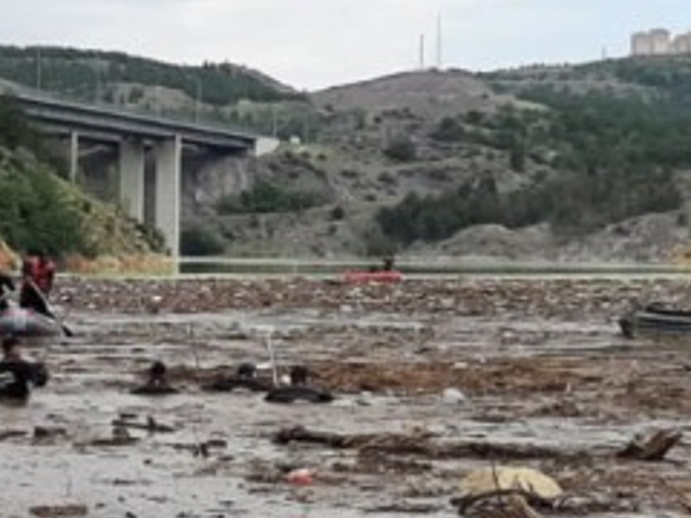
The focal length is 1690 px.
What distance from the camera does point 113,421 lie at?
17.0 meters

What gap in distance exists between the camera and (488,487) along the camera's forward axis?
41.5 ft

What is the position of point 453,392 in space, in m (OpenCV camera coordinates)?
(1.34, 1.67, 21.05)

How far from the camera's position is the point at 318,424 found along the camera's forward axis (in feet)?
57.3

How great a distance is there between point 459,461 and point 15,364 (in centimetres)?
654

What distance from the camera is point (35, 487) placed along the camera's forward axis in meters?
12.7

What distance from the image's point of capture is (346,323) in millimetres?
39790

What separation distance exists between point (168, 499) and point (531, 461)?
12.2 ft

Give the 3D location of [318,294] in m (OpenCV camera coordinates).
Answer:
(-0.93, 1.23, 57.49)

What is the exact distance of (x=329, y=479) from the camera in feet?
44.7

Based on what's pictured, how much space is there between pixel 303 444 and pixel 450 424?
248 cm

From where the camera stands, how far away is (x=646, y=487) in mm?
13134

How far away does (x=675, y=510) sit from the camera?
1209cm

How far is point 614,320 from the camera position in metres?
41.6

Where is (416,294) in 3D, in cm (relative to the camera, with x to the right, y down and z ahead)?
(230, 118, 5530)

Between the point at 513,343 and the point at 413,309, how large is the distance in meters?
14.5

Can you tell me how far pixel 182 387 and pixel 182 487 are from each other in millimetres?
8598

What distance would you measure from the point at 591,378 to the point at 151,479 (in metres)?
11.9
